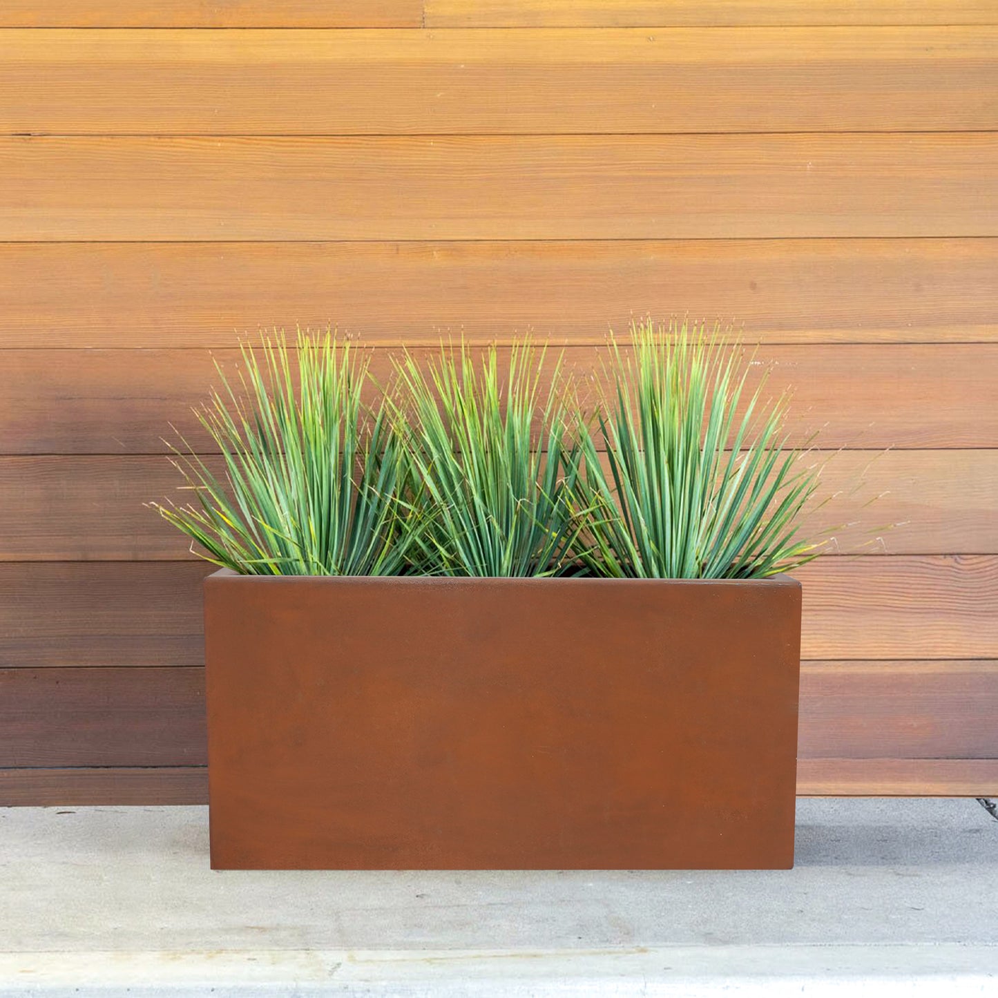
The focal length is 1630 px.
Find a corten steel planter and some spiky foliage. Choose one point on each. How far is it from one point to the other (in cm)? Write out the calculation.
Corten steel planter: at (500, 722), depth ≈ 260.1 cm
Spiky foliage: at (296, 467), depth ≈ 267.6 cm
Difference in the image plane ≈ 52.9 cm
Depth difference = 267.6 - 260.1 = 7.5 cm
Total distance = √(difference in the image plane² + depth difference²) = √(52.9² + 7.5²) = 53.4 cm
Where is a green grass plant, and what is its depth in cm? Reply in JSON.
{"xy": [692, 465], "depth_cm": 264.2}
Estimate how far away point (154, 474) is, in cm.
307.5
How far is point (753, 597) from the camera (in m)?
2.597
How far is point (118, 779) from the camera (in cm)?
310.9
